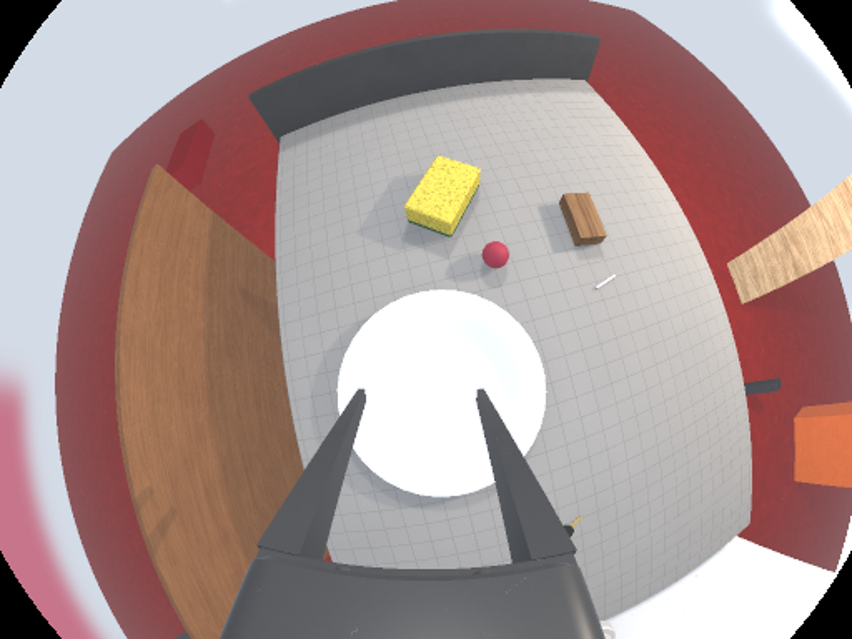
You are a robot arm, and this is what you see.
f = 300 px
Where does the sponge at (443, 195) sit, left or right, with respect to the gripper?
right
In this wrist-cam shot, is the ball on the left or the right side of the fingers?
right
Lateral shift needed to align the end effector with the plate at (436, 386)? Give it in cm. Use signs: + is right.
1.6
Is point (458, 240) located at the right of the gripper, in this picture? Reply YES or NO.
YES
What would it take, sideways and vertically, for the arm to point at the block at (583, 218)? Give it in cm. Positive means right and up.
[22.5, 11.9]
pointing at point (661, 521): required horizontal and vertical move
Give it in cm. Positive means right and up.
[35.1, -27.5]
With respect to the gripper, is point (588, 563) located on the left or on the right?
right
